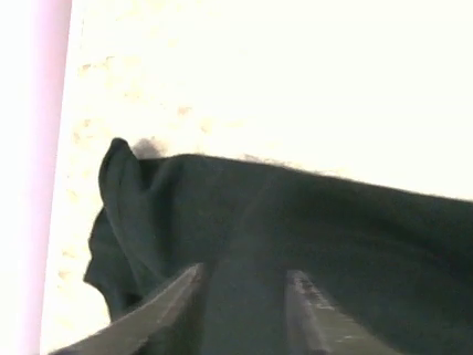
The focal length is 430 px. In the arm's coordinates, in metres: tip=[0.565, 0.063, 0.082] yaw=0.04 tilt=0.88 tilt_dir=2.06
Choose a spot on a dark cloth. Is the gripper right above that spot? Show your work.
Dark cloth: pixel (448, 279)
Going straight down, the gripper lands at: (308, 254)
Error right in the image ≈ 0.060 m
Error up in the image ≈ -0.004 m
Image right, in the arm's axes = (cos(yaw), sin(yaw)) = (cos(0.04), sin(0.04)) = (0.999, 0.040)
Image up, in the arm's axes = (-sin(yaw), cos(yaw)) = (-0.040, 0.999)
Move = error right · image right + error up · image up = 0.060 · (0.999, 0.040) + (-0.004) · (-0.040, 0.999) = (0.060, -0.002) m
Goal = tip + move = (0.565, 0.063) + (0.060, -0.002) = (0.625, 0.061) m
Distance to move = √(0.060² + (-0.002)²) = 0.060 m
Lined up (within 0.02 m)? 0.060 ≥ 0.02, so no
